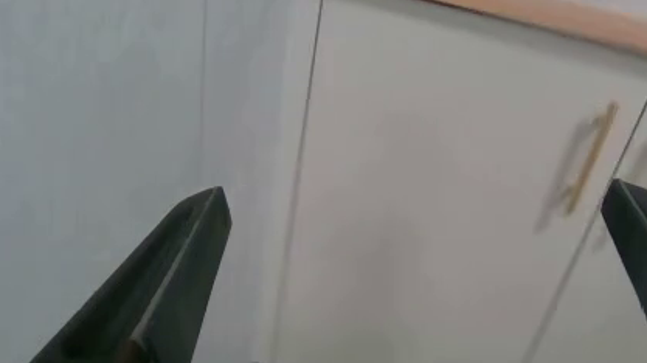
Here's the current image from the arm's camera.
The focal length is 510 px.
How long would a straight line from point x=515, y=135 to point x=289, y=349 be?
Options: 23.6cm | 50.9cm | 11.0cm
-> 50.9cm
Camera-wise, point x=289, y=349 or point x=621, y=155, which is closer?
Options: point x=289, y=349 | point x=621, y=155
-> point x=621, y=155
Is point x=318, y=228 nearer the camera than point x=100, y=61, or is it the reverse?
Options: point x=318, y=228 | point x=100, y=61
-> point x=100, y=61
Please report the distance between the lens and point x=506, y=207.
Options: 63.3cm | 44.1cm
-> 63.3cm
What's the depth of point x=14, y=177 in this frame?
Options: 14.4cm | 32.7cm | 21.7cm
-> 32.7cm
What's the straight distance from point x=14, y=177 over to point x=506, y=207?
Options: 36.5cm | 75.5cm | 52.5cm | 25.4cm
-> 52.5cm
